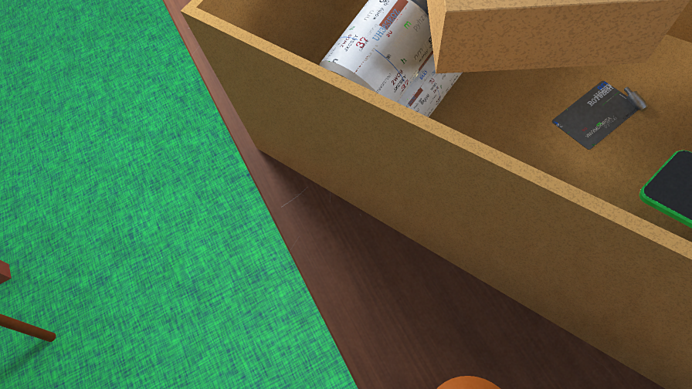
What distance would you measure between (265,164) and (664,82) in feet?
1.56

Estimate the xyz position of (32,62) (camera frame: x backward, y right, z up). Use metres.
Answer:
(-2.146, -1.311, 0.553)

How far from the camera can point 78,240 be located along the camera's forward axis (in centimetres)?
169.8

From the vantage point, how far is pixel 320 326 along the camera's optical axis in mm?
1442

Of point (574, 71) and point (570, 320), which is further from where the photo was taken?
point (574, 71)

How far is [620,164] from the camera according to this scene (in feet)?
1.81

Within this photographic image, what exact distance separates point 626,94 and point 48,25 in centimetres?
239.5

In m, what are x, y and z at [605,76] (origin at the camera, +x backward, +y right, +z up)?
(-0.609, 0.307, 0.140)

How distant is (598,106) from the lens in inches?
23.23

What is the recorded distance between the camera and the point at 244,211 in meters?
1.65

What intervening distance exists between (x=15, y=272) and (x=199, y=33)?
159.2 cm

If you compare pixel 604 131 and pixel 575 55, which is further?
pixel 604 131

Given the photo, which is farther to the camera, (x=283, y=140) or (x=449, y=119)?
(x=449, y=119)

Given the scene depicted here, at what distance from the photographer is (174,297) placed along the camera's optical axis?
1550 millimetres

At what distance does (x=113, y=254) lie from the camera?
1.65m

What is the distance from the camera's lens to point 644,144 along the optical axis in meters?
0.56

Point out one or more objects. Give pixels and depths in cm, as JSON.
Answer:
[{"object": "card", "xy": [595, 115], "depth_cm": 58.5}, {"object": "jar", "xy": [384, 46], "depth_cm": 47.1}, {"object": "plug", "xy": [636, 99], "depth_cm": 57.4}]

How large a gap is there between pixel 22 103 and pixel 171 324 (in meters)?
1.20
